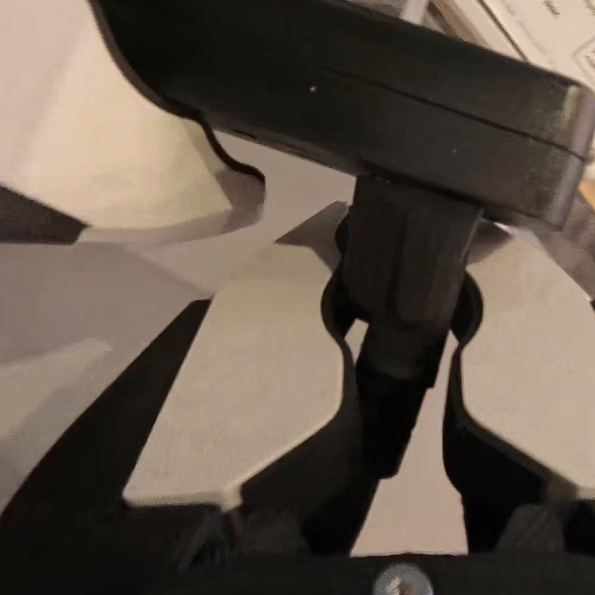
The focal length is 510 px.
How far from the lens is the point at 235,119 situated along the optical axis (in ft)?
0.28

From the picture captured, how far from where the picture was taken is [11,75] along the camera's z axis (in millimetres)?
67

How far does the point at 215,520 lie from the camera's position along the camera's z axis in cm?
6.9

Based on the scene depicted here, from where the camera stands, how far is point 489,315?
0.286ft

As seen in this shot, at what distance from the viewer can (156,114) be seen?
0.09 m

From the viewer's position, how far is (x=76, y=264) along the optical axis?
0.815 feet

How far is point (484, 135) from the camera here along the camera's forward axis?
7.4cm

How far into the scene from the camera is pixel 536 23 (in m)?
0.27
